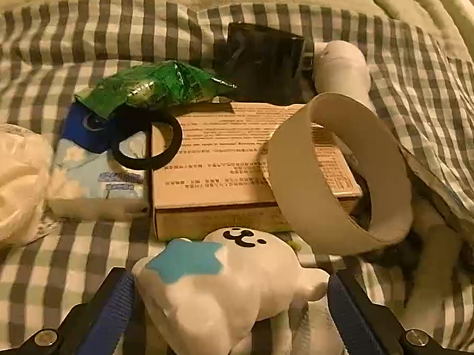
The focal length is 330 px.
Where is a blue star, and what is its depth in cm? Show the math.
Position in the image: (188, 259)
Opposite edges: (145, 267), (216, 252)
Span in pixels = sqrt((216 - 145)**2 + (267 - 252)**2) = 73 px
True span ~ 2.5 cm
Distance = focal length * true span / span in pixels = 330 * 2.5 / 73 = 11.3 cm
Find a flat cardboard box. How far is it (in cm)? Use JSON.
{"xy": [222, 166], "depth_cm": 15.5}
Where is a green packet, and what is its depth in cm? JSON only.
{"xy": [154, 87], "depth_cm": 15.1}
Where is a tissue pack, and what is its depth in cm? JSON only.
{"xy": [96, 176], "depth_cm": 14.9}
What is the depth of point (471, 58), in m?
0.306
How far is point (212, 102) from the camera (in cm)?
18.4
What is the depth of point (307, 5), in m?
0.232
